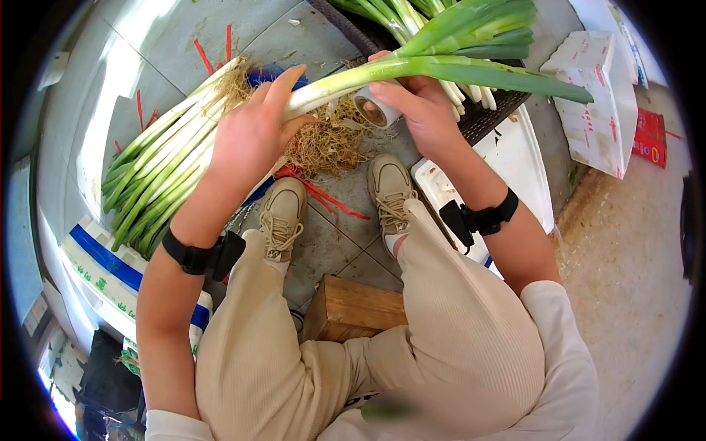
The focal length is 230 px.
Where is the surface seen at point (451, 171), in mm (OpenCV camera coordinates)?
(119, -69, 250)

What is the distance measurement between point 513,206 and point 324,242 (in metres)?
0.476

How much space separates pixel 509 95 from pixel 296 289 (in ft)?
2.872

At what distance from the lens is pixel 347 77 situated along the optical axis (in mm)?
184

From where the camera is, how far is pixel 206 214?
0.204 meters

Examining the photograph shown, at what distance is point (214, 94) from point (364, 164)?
392 millimetres

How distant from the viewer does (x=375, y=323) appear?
0.535 meters

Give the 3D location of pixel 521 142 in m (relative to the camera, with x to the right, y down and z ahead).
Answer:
(0.538, -0.277, 0.540)

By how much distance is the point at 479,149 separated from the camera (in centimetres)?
54.6

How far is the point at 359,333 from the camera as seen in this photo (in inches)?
20.51

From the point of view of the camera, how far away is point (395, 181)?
0.516 meters

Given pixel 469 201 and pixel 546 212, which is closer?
pixel 469 201

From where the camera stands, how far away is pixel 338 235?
609mm

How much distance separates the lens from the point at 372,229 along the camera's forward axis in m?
0.612

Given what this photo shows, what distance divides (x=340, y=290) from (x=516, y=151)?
697mm

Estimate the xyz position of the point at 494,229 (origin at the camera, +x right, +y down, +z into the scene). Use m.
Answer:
(0.183, 0.001, 0.253)

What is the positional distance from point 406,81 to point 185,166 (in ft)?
1.558

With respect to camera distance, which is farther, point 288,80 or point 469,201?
point 469,201

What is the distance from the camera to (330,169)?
0.518 m

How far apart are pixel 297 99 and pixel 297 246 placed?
0.460m

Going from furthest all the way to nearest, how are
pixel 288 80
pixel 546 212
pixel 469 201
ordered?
pixel 546 212 → pixel 469 201 → pixel 288 80

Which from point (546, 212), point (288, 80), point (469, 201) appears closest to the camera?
point (288, 80)
